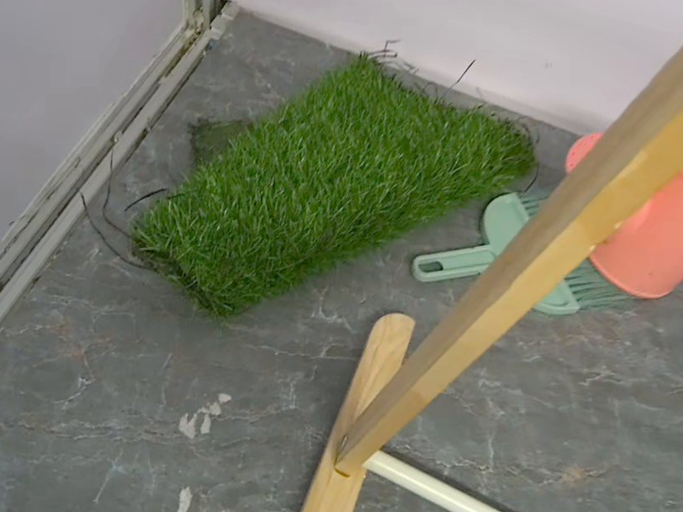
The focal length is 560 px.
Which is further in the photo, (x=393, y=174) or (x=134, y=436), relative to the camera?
(x=393, y=174)

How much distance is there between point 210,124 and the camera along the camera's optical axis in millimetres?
525

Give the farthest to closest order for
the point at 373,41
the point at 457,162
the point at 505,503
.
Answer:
the point at 373,41, the point at 457,162, the point at 505,503

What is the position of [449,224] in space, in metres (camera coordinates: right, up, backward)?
(0.097, 0.027, -0.522)

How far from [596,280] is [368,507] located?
0.286 metres

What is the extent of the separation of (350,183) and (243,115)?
0.153 m

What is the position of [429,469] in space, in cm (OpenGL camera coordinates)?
(5.9, -13.7, -39.9)

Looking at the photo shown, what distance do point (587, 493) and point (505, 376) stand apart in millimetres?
91

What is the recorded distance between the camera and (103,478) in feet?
1.162

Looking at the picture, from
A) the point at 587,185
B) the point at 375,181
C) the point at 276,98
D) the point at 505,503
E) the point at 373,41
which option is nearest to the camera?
the point at 587,185

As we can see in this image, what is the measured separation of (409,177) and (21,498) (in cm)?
34.7

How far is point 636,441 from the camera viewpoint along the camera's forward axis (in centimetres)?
44.3

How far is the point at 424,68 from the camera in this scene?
0.670 meters

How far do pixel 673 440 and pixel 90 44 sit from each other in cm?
57.7

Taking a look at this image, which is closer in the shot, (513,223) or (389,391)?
(389,391)

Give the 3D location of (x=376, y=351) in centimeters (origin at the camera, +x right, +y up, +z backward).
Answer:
(2.5, -6.5, -42.3)

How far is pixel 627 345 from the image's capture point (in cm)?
49.1

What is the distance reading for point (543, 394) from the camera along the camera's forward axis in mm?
449

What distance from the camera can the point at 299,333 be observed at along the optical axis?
1.427ft

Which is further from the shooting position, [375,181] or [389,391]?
[375,181]

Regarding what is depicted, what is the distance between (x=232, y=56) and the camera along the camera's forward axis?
1.948 feet

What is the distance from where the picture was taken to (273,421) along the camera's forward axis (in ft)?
1.295

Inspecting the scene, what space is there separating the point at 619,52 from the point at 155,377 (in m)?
0.548
